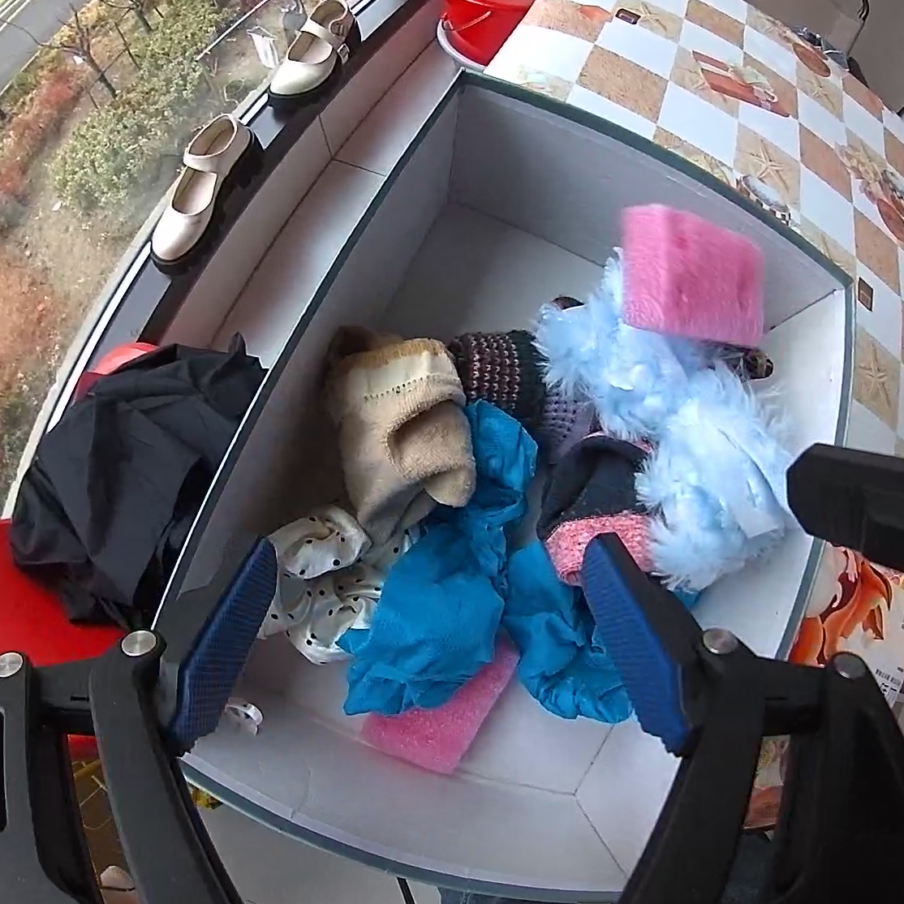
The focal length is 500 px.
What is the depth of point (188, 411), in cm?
41.2
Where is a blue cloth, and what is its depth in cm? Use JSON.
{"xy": [447, 596], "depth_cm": 15.3}
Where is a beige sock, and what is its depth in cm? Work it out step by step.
Location: (393, 394)
Edges: (339, 443), (463, 414)
Apparent span = √((463 − 339)² + (443 − 414)²) = 127 px
Real span ≈ 4.4 cm
Distance = focal length × real span ÷ apparent span = 500 × 4.4 ÷ 127 = 17.3 cm
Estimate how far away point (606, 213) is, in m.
0.216
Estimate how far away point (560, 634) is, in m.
0.178
